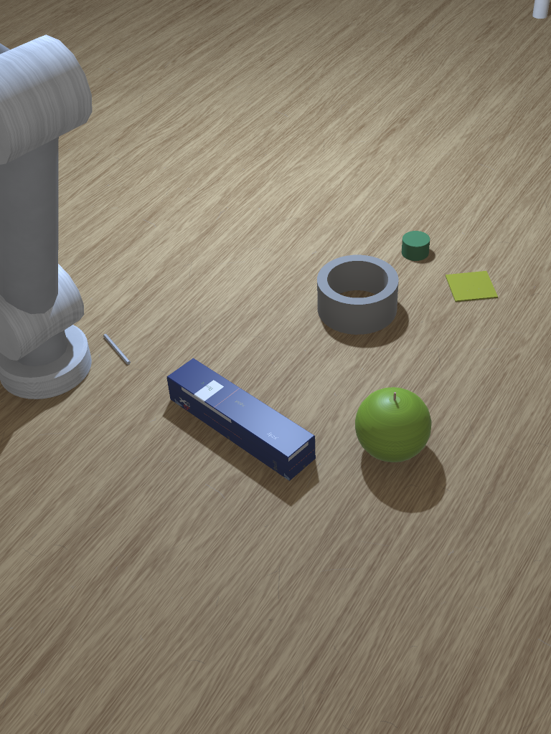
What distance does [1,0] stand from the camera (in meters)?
2.020

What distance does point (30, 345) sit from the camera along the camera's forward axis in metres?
1.057

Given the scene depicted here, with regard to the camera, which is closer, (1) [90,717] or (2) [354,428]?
(1) [90,717]

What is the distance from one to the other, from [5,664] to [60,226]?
2.322 feet

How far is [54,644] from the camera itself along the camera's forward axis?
0.872 m

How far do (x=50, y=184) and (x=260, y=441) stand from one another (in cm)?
33.7

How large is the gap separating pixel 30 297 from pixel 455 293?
536 millimetres

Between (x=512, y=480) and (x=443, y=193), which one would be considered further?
(x=443, y=193)

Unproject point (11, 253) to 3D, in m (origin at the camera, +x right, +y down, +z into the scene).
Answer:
(-0.269, -0.116, 0.963)

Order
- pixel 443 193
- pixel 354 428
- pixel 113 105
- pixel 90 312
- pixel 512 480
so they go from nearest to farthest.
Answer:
pixel 512 480, pixel 354 428, pixel 90 312, pixel 443 193, pixel 113 105

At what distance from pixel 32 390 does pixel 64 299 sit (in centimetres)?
11.6

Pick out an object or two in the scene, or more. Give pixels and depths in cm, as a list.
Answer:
- cylinder (415, 245): 126.4 cm
- box (242, 418): 102.1 cm

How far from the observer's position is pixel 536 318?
1.180 metres

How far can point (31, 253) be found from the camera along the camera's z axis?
3.161 feet

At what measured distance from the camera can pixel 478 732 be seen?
2.603 ft

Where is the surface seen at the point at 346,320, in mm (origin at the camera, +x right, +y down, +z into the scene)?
(87, -58, 1160)

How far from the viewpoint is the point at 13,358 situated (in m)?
1.075

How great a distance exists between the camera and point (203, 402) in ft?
3.432
